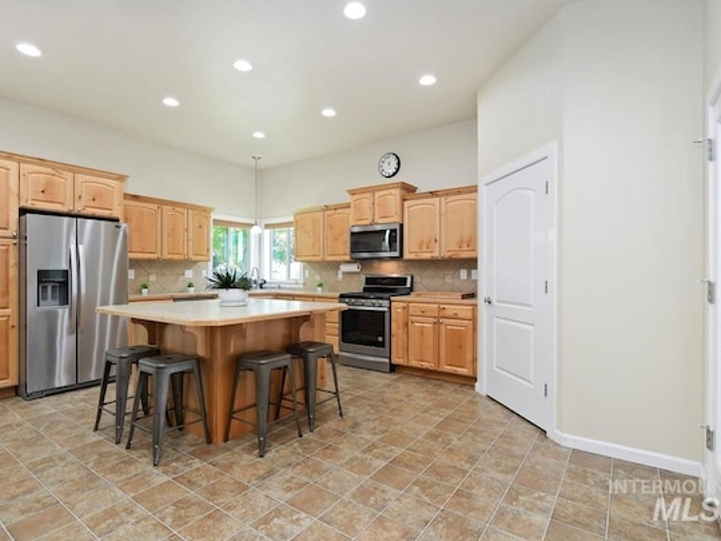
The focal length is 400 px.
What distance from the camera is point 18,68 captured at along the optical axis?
349cm

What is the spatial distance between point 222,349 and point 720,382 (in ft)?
9.58

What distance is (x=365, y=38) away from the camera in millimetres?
3170

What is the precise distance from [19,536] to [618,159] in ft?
12.6

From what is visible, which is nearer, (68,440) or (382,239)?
(68,440)

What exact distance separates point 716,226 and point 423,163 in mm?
3540

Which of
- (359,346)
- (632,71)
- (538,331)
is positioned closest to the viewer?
(632,71)

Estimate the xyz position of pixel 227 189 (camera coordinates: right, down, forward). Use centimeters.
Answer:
(-225, -137, 663)

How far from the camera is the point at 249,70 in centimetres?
362

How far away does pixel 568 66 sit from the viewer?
9.22 ft

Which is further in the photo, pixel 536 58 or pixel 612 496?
pixel 536 58

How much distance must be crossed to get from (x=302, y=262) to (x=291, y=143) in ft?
6.30

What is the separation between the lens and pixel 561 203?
285 centimetres

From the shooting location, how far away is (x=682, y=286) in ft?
8.09

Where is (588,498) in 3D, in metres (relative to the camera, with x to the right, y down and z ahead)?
(1.21, 1.22, 2.14)

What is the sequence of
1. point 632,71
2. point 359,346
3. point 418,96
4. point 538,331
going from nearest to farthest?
1. point 632,71
2. point 538,331
3. point 418,96
4. point 359,346

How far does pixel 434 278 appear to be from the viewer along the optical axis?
17.0 ft

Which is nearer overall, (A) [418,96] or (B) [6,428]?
(B) [6,428]

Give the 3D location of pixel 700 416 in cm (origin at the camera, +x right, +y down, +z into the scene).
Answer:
(201, 86, 242)

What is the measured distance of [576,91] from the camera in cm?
278

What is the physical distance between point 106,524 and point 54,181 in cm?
356

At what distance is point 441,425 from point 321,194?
4.32m

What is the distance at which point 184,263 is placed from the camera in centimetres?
598
